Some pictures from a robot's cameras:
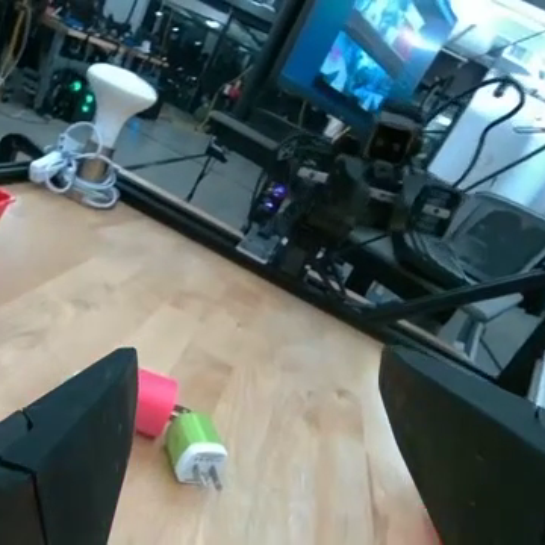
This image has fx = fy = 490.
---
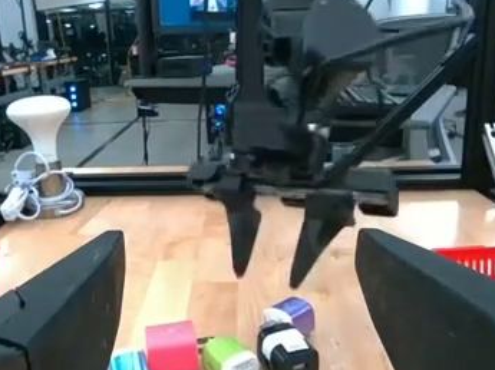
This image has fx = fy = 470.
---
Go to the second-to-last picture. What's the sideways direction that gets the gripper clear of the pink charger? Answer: right
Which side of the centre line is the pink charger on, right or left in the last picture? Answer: left
